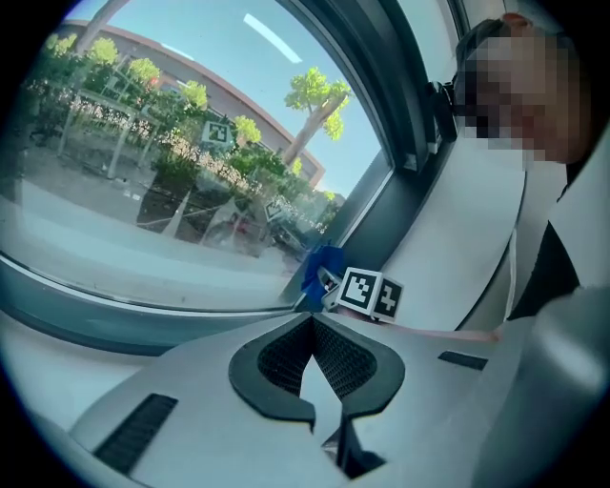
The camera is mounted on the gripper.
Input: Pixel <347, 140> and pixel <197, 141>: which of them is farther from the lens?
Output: pixel <347, 140>
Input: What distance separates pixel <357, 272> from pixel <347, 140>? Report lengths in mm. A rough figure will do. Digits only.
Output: 297
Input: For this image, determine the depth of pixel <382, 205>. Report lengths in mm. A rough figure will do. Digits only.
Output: 390
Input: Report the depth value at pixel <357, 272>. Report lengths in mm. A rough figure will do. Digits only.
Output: 224
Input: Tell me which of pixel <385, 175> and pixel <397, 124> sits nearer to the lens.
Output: pixel <397, 124>
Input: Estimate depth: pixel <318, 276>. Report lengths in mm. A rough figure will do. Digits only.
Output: 341
